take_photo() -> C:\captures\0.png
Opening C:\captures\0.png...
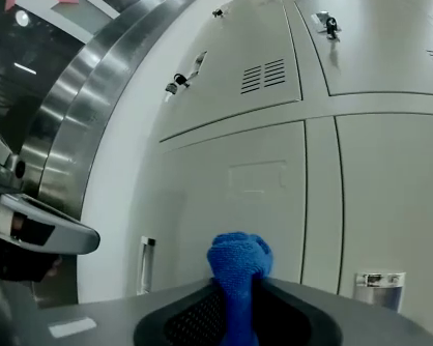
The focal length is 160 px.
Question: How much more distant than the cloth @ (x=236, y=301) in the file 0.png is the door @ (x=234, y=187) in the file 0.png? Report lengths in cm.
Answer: roughly 9.2 cm

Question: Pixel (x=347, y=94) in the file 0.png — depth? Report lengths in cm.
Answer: roughly 12.8 cm

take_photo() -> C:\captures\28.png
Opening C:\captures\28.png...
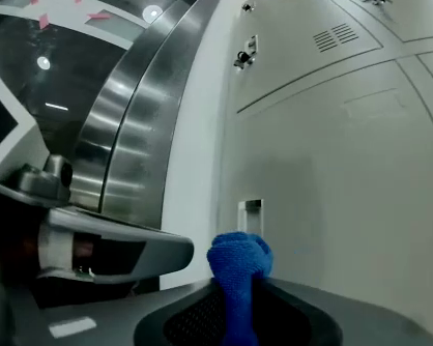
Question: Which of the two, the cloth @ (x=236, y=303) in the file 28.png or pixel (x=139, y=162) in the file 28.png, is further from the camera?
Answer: pixel (x=139, y=162) in the file 28.png

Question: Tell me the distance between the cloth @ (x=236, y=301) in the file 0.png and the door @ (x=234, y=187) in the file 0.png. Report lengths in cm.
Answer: roughly 11.1 cm

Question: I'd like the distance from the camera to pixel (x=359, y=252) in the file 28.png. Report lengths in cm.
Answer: roughly 8.8 cm

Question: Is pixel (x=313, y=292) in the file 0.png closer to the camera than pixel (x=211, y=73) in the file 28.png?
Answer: yes

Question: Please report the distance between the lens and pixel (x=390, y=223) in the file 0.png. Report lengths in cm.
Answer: roughly 7.0 cm

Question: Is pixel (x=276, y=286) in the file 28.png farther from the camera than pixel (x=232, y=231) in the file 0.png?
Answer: no

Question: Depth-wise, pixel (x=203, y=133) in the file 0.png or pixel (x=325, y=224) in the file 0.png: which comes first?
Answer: pixel (x=325, y=224) in the file 0.png

